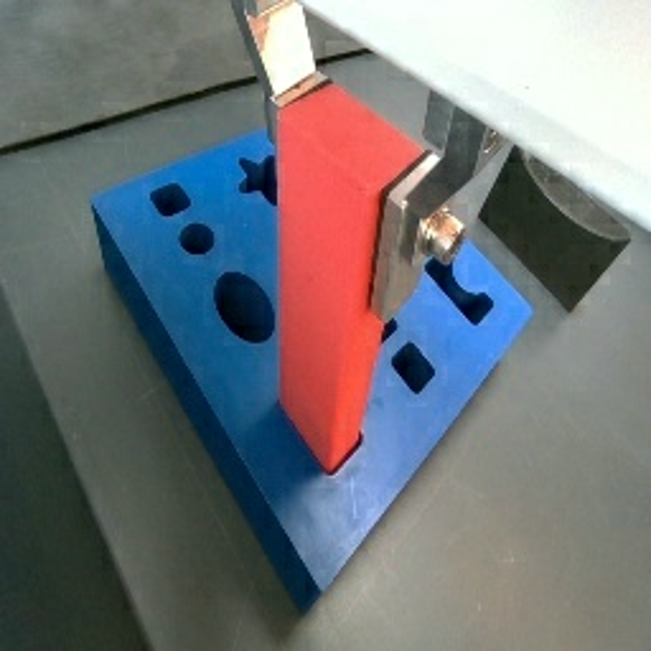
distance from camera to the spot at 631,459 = 32.3 centimetres
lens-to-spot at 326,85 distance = 13.1 centimetres
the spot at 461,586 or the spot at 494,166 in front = The spot at 461,586
